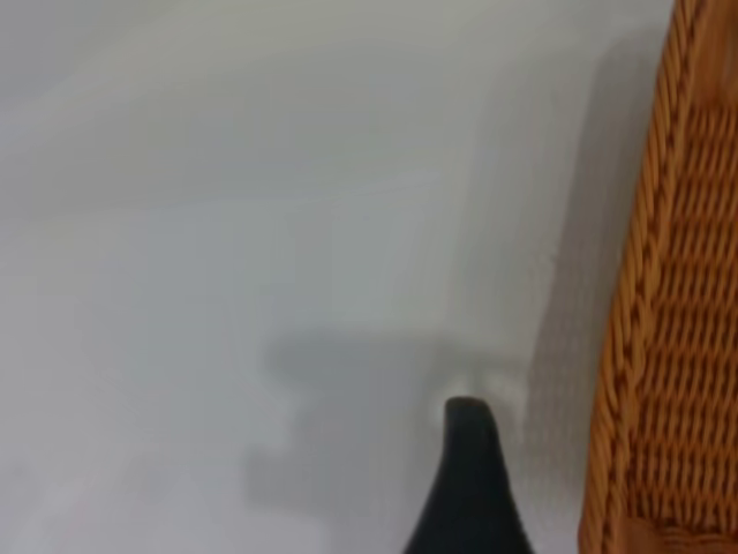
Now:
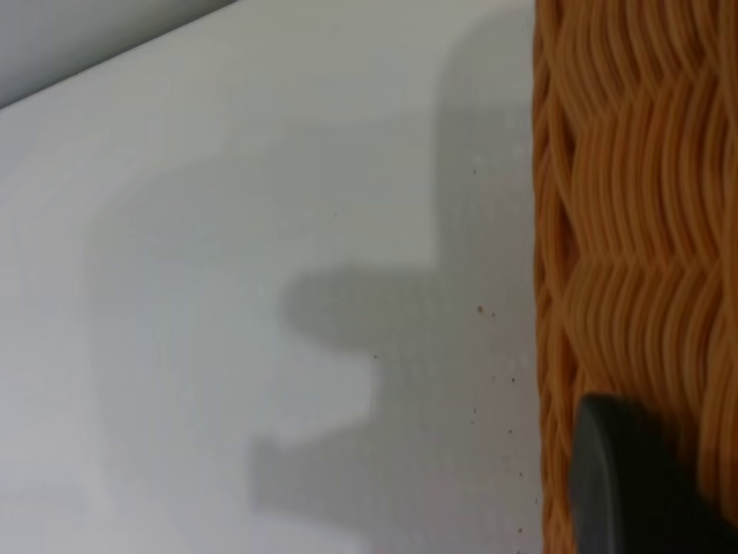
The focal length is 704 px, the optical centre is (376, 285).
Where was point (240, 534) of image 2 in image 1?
[362, 226]
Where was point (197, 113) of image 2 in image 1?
out of view
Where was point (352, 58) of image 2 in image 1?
out of view
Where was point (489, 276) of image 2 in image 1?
[562, 84]
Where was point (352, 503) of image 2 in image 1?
[442, 218]
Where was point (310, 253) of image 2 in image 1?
[438, 50]
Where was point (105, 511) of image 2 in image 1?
[272, 197]
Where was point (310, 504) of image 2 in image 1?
[413, 215]
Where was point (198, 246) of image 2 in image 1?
[361, 34]
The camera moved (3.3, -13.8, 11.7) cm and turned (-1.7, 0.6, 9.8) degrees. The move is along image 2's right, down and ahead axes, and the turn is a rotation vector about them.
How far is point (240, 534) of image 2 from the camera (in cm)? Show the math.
In image 1: (362, 226)
Lens distortion: small
Corrected for the turn = (362, 226) rotated by (1.7, -0.6, -9.8) degrees = (343, 209)
Parallax in y = 209 - 534 = -325 px
Pixels from centre = 209 - 285 = -76 px
Depth = (focal length · move down - pixels from centre · move ahead) / parallax = (704 · (-13.8) - (-76) · 11.7) / (-325) = (-9715.2 - (-889.2)) / (-325) = -8826 / (-325) = 27.2 cm
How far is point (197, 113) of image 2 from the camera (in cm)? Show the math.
In image 1: out of view, so can't triangulate
Depth by eye ≈ 29.9 cm
